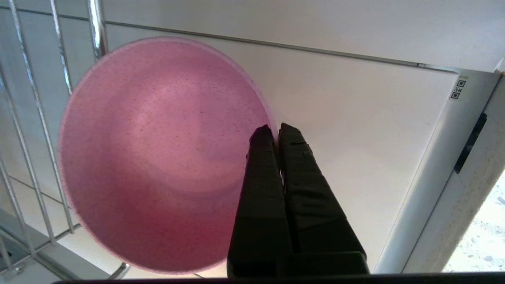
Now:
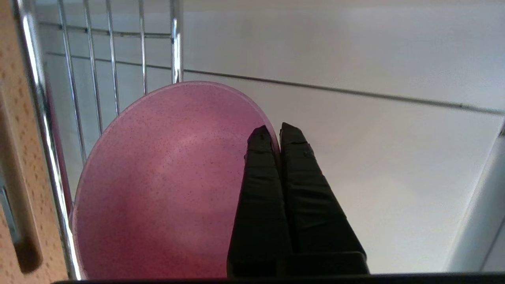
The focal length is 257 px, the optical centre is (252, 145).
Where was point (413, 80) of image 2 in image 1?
[372, 35]
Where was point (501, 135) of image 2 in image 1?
[452, 97]
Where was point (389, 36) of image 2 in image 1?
out of view
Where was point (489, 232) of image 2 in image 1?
[433, 194]
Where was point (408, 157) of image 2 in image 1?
[362, 121]
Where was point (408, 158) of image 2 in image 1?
[362, 122]
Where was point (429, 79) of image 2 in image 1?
[387, 34]
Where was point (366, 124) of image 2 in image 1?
[322, 85]
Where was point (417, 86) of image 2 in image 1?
[375, 43]
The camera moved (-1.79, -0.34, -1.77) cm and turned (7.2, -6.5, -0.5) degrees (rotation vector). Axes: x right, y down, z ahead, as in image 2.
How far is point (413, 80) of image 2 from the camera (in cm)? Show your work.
Same point in image 1: (372, 35)
Lens distortion: small
With the camera's turn undone = (372, 35) rotated by (-7.2, 6.5, 0.5) degrees = (404, 67)
Disparity in y = 67 - 80 = -13 px
Pixels from centre = 67 - 145 = -78 px
Depth = (focal length · move down - pixels from centre · move ahead) / disparity = (257 · (-0.34) - (-78) · (-1.77)) / (-13) = (-87.38 - 138.06) / (-13) = -225.44 / (-13) = 17.3 cm
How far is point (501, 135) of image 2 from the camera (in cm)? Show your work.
Same point in image 1: (452, 97)
Lens distortion: small
With the camera's turn undone = (452, 97) rotated by (-7.2, 6.5, 0.5) degrees = (500, 129)
Disparity in y = 129 - 135 = -6 px, too small to triangulate
Depth by eye ≈ 15.8 cm
